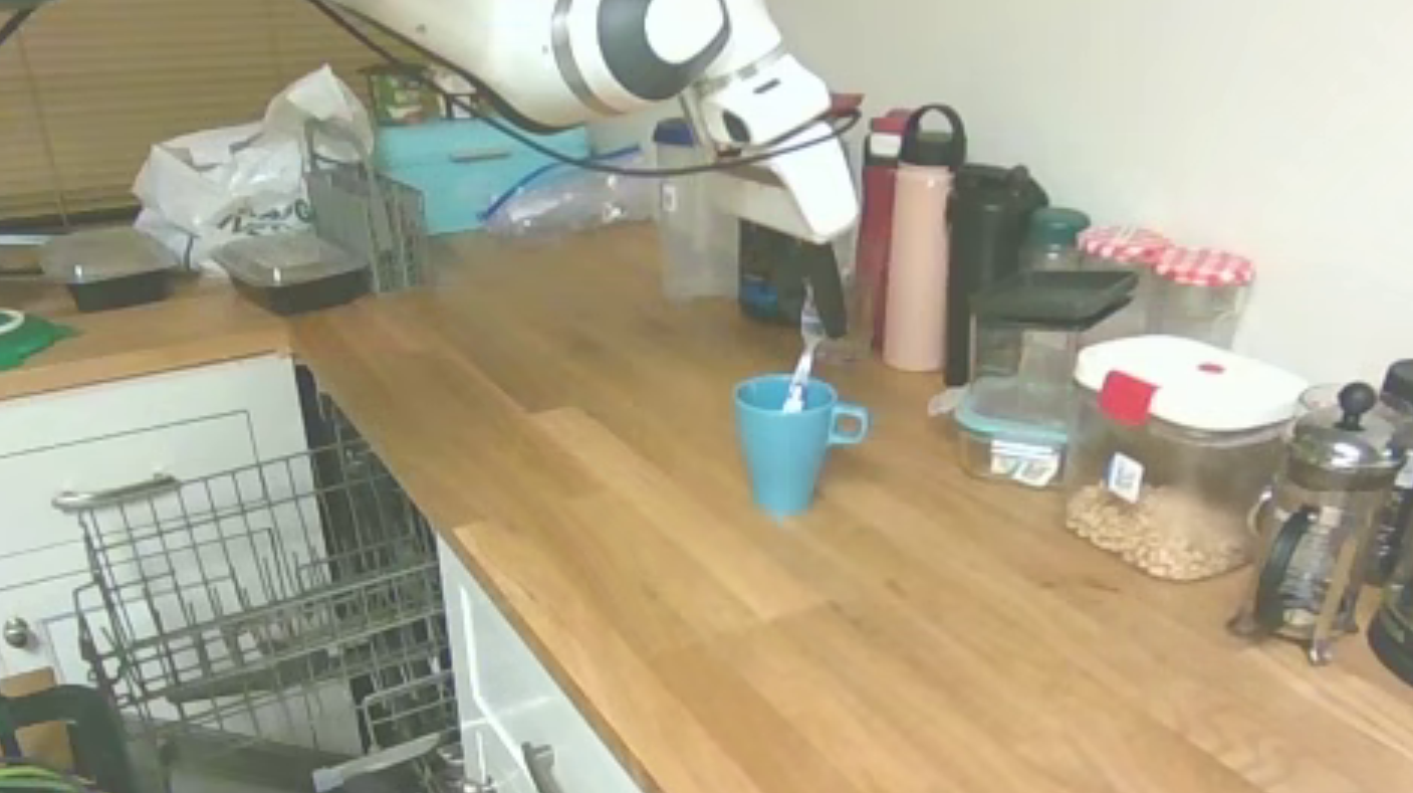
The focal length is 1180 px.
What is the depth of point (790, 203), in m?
0.850
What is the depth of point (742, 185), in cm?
92.6
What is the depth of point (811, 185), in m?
0.821
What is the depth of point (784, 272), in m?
0.976
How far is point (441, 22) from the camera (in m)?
0.785
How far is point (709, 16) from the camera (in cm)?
77.7
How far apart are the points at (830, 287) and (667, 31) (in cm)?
23.8
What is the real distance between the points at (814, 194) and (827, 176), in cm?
1.5
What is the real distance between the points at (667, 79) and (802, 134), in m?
0.107
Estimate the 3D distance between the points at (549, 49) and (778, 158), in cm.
16.9
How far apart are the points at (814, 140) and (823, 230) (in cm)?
6.1
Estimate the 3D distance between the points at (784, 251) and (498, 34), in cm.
28.3
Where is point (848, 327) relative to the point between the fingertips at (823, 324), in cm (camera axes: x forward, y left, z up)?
-3.3, -1.5, -0.9
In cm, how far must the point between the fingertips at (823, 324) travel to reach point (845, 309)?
4.4
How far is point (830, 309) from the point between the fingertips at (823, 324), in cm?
4.9
